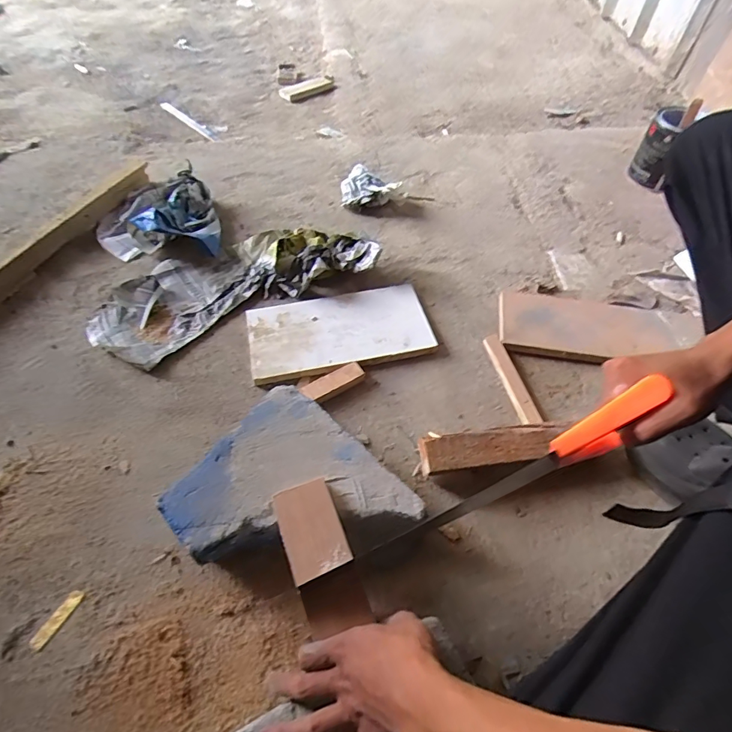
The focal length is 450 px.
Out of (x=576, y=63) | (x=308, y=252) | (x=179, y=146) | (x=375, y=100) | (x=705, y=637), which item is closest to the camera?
(x=705, y=637)

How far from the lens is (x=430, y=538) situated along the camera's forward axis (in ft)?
1.726

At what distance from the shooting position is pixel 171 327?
0.701 metres

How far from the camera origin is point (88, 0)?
1.479 meters

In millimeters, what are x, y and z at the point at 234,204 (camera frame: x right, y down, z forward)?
(-259, -319, 897)

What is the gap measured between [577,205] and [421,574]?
2.625 feet

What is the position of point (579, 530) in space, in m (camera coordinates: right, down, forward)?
(0.251, 0.194, 0.535)

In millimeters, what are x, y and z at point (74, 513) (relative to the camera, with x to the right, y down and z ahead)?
(-341, 173, 535)

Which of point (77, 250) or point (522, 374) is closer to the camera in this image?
point (522, 374)

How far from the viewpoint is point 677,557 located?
30.6 cm

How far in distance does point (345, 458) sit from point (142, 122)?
3.523ft

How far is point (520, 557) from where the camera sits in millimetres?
516

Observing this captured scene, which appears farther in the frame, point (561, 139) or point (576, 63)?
point (576, 63)

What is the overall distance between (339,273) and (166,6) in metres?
1.536

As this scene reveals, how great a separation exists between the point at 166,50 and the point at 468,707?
1708mm

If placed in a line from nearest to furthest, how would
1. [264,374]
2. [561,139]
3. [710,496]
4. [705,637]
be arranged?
[705,637] → [710,496] → [264,374] → [561,139]

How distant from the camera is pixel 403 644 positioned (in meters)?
0.322

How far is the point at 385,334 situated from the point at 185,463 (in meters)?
0.329

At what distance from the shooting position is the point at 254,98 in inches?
49.31

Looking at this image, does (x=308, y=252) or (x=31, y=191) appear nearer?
(x=308, y=252)

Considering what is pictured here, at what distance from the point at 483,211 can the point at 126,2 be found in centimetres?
151.2

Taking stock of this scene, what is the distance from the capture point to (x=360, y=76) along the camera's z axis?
1.365 meters

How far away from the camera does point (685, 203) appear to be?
1.659 feet
